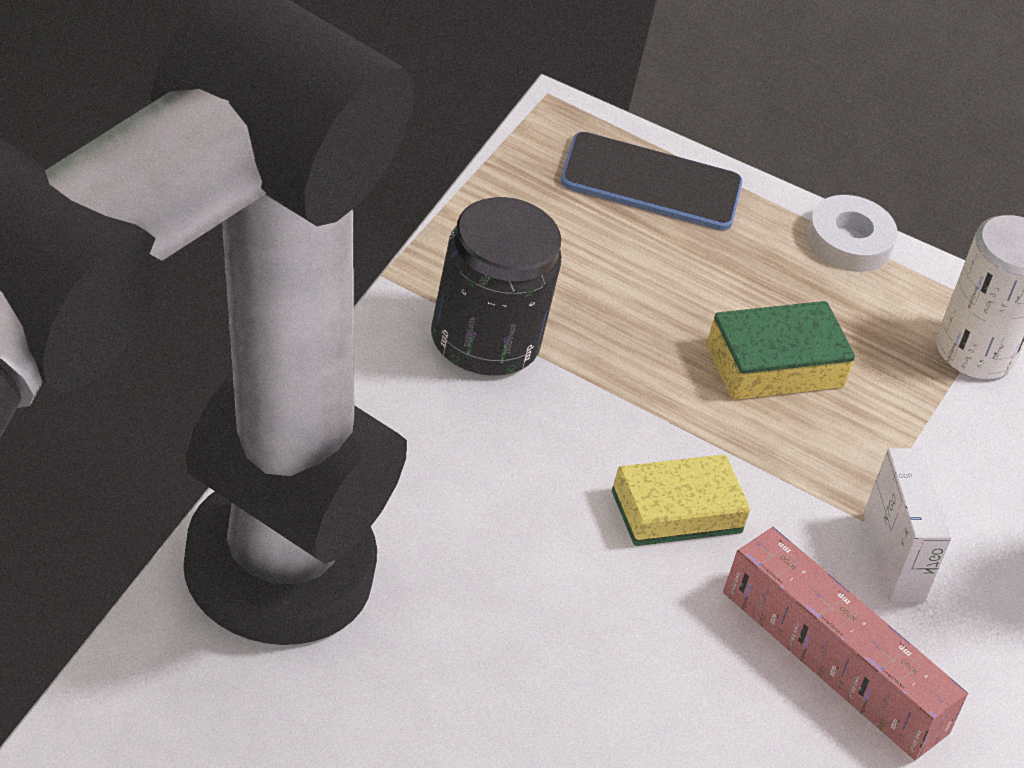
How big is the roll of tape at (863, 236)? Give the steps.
Real span: about 6.8 cm
Edges: (811, 220), (892, 246)
Span in pixels = sqrt((892 - 811)^2 + (246 - 220)^2) = 85 px
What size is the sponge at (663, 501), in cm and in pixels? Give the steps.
Real span: about 9.1 cm
Edges: (618, 507), (742, 492)
Span in pixels = sqrt((742 - 618)^2 + (507 - 492)^2) = 125 px
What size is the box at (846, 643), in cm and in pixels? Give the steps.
Real span: about 19.4 cm
Edges: (738, 549), (949, 733)
Span in pixels = sqrt((949 - 738)^2 + (733 - 549)^2) = 280 px
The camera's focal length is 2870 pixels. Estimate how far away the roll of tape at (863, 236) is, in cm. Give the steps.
Distance from the camera = focal length * real span / span in pixels = 2870 * 6.8 / 85 = 229.6 cm
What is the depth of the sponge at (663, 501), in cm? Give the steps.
Distance from the camera = focal length * real span / span in pixels = 2870 * 9.1 / 125 = 208.9 cm
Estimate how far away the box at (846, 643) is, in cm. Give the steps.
Distance from the camera = focal length * real span / span in pixels = 2870 * 19.4 / 280 = 198.8 cm
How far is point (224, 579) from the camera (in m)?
1.948
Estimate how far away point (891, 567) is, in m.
2.075
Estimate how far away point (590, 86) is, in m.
3.405
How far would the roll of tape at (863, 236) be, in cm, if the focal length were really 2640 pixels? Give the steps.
Distance from the camera = focal length * real span / span in pixels = 2640 * 6.8 / 85 = 211.2 cm
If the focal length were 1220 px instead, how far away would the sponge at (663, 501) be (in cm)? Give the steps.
Distance from the camera = focal length * real span / span in pixels = 1220 * 9.1 / 125 = 88.8 cm
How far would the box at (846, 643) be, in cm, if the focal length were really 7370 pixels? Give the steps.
Distance from the camera = focal length * real span / span in pixels = 7370 * 19.4 / 280 = 510.6 cm
